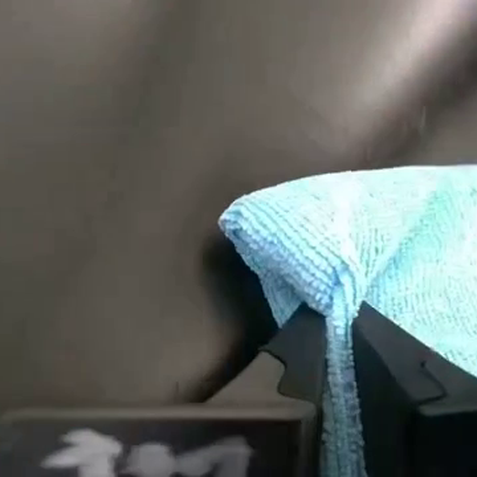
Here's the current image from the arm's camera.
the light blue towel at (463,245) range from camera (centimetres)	13.7
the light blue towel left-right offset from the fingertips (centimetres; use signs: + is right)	4.5
